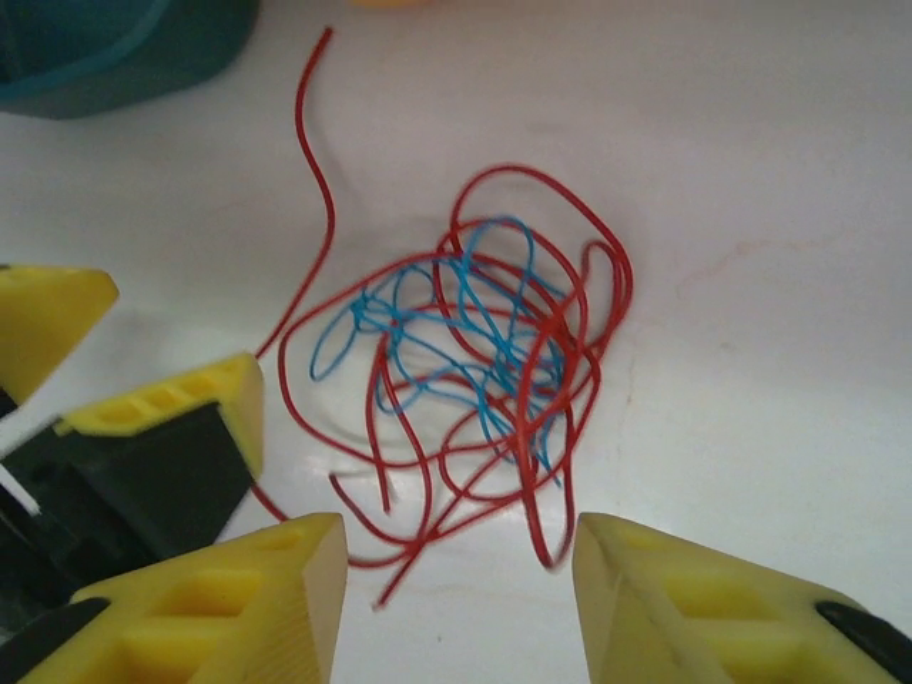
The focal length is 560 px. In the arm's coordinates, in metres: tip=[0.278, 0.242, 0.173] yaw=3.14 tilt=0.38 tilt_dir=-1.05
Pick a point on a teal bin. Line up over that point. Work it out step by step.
Teal bin: pixel (80, 42)
Spot straight below the gripper: (527, 375)
Error right in the picture: about -0.215 m
Error up in the picture: about 0.151 m
Picture right, in the arm's axes = (cos(yaw), sin(yaw)) = (cos(3.14), sin(3.14)) = (-1.000, 0.002)
Picture up, in the arm's axes = (-sin(yaw), cos(yaw)) = (-0.002, -1.000)
Move = error right * picture right + error up * picture up = -0.215 * (-1.000, 0.002) + 0.151 * (-0.002, -1.000) = (0.215, -0.151) m
Target = tip + move = (0.278, 0.242) + (0.215, -0.151) = (0.493, 0.091) m
Length of the move = sqrt(0.215^2 + (-0.151)^2) = 0.263 m
Lined up before moving (within 0.02 m)? 0.263 >= 0.02, so no
